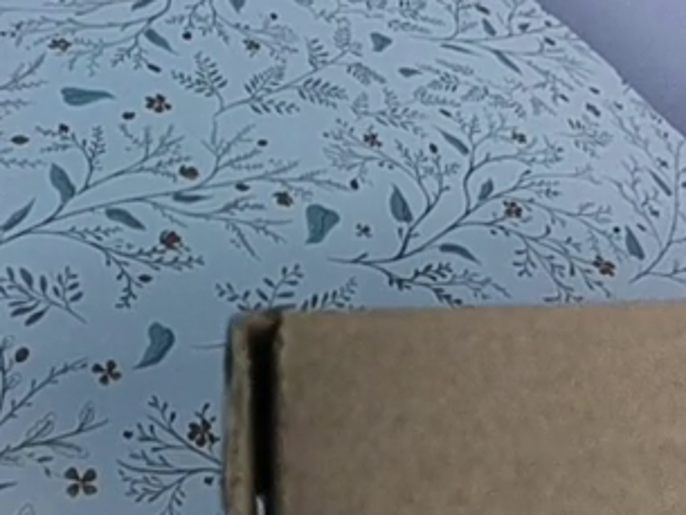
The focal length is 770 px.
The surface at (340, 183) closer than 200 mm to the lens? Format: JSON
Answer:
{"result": false}
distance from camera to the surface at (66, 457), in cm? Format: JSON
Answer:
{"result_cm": 29.2}
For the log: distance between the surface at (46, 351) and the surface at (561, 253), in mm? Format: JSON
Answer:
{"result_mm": 334}
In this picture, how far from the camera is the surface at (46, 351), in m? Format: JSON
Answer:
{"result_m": 0.319}
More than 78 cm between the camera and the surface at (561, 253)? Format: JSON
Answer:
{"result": false}
